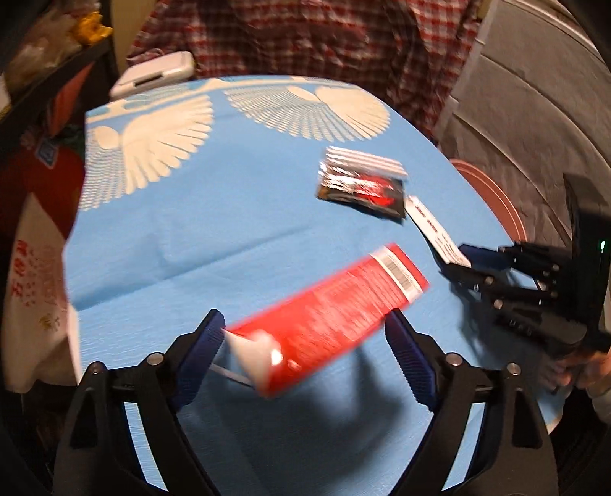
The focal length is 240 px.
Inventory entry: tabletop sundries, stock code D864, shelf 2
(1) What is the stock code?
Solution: D864
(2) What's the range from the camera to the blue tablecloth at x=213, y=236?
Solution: 17.1 centimetres
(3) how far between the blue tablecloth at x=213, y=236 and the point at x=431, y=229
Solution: 20.1 centimetres
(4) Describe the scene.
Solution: A long red package with a barcode label lies on a blue cloth-covered table, between two black gripper jaws. Further back are a small dark and red packet and a white device, and a second black gripper is at the right near a flat white item. Someone in a red checked garment is on the far side of the table.
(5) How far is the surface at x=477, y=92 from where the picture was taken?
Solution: 34.5 centimetres
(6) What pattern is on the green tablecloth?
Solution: It's blue, with pale shell-like shapes.
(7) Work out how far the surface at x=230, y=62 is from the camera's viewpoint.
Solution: 50.2 centimetres
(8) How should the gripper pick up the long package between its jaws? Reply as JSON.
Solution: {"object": "long red package", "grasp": "close the jaws across its narrow sides near the middle", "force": "gentle", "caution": "avoid crushing it"}
